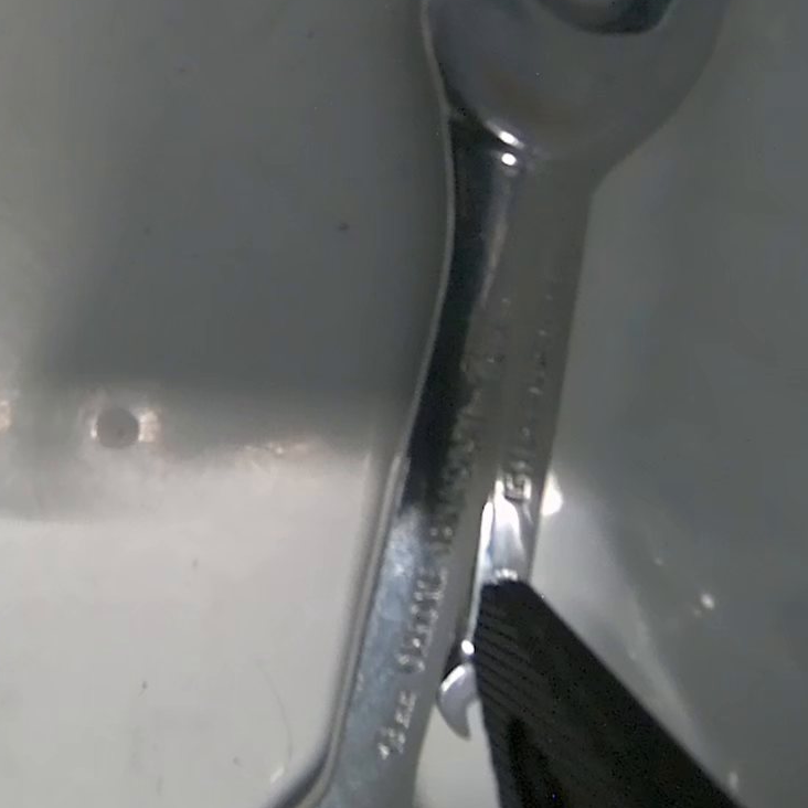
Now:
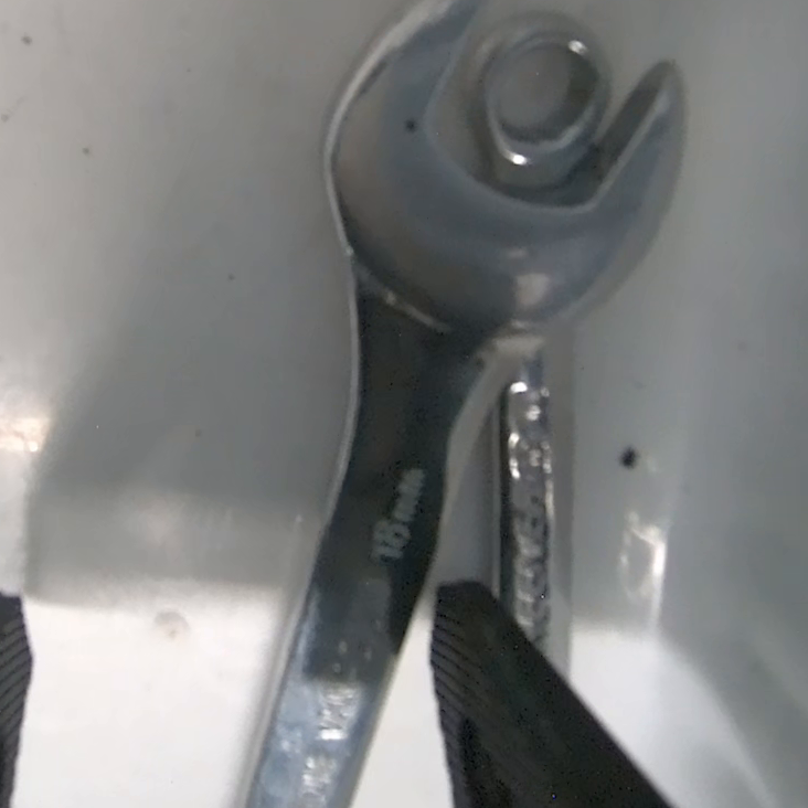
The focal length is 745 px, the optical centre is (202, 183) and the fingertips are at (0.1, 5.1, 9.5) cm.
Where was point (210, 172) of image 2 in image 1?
out of view
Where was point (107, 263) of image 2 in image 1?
[63, 55]
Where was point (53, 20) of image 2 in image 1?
out of view
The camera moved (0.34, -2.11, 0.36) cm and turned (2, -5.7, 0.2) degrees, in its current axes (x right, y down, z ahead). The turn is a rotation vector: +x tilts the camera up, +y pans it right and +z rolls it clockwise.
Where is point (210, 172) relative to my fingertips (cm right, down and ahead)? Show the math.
Same point in image 1: out of view, so can't triangulate
Estimated depth ≈ 9.1 cm
Right of the camera = (x − centre x) × depth / focal length = (210 − 202) × 9.1 / 745 = 0.1 cm
Down from the camera = (y − centre y) × depth / focal length = (172 − 183) × 9.1 / 745 = -0.1 cm
Offset = (right, down, depth) − fingertips = (0.1, -0.1, 9.1) − (0.1, 5.1, 9.5) = (0.0, -5.2, -0.4) cm
Would closing now pinch that exact spot? no
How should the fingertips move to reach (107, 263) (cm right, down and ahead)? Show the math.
Same point in image 1: (63, 55)
Lens distortion: small
With the camera's turn undone = (63, 55) rotated by (-2, 5.7, -0.2) degrees = (139, 84)
Disparity in y = 84 − 263 = -179 px
Pixels from centre = 84 − 183 = -99 px
Depth = (focal length × move down − pixels from centre × move ahead) / disparity = (745 × (-2.11) − (-99) × 0.36) / (-179) = (-1571.95 − (-35.64)) / (-179) = -1536.31 / (-179) = 8.6 cm
Right of the camera = (x − centre x) × depth / focal length = (107 − 202) × 8.6 / 745 = -1.1 cm
Down from the camera = (y − centre y) × depth / focal length = (263 − 183) × 8.6 / 745 = 0.9 cm
Offset = (right, down, depth) − fingertips = (-1.1, 0.9, 8.6) − (0.1, 5.1, 9.5) = (-1.2, -4.2, -0.9) cm
Would closing now pinch that exact spot? no
